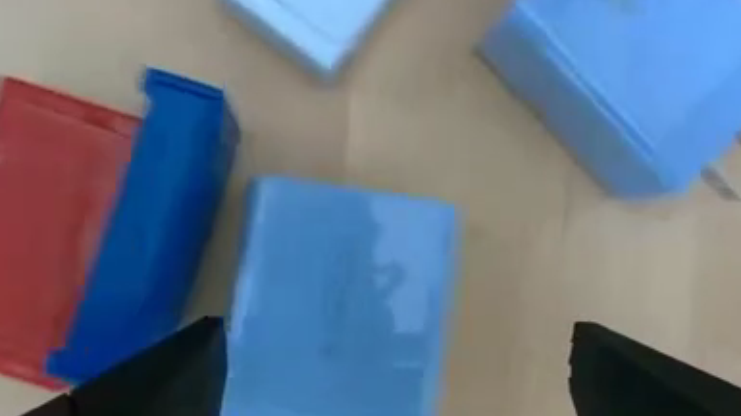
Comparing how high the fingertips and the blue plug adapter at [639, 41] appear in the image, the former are lower.
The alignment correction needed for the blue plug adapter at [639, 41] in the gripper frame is 0.054 meters right and 0.050 meters up.
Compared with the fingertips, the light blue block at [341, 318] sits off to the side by 0.009 meters left.
